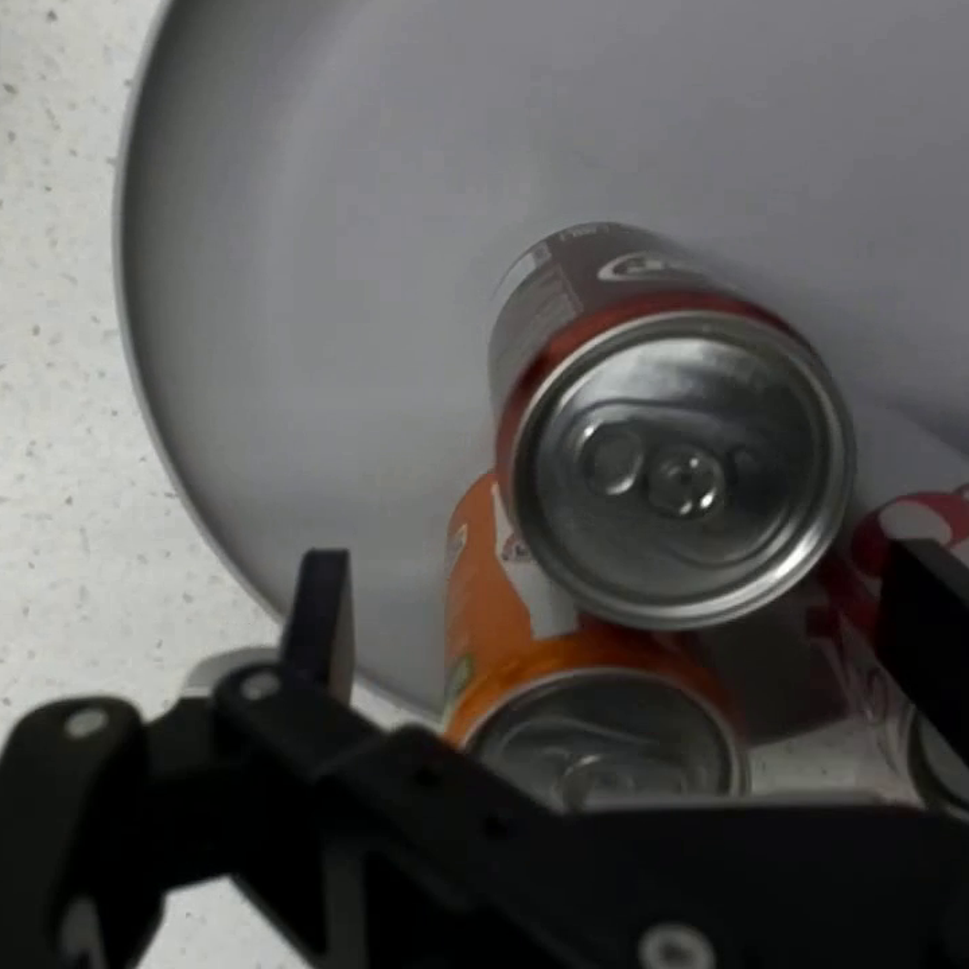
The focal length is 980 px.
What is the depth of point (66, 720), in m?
0.106
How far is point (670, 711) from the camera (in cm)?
17.6
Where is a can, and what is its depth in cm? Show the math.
Position in the image: (670, 415)
Edge pixels: (496, 436), (844, 411)
Span in pixels = √((844 − 496)² + (436 − 411)²) = 349 px
True span ≈ 5.4 cm
Depth = focal length × true span / span in pixels = 980 × 5.4 / 349 = 15.2 cm
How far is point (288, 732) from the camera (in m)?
0.105
